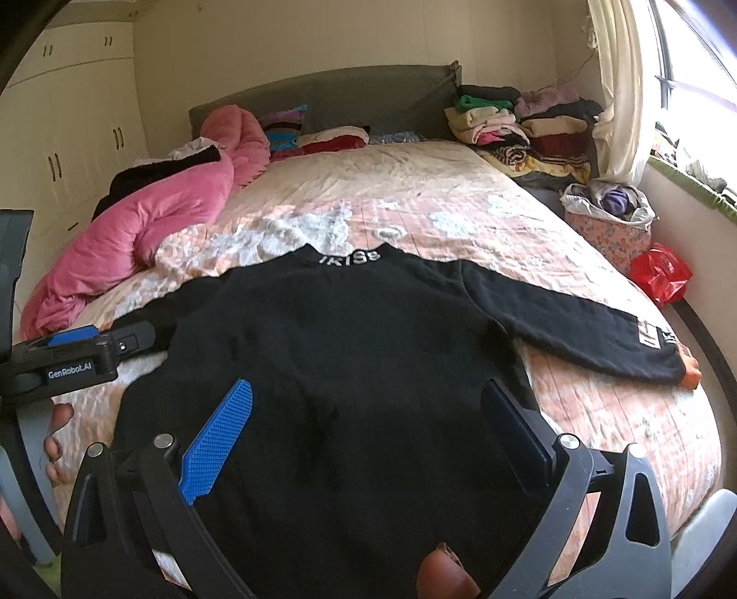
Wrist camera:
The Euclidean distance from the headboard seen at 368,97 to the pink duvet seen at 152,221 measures 1701 mm.
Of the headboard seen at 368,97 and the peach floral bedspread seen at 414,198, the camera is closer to the peach floral bedspread.
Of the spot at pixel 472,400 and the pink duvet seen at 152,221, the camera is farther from the pink duvet seen at 152,221.
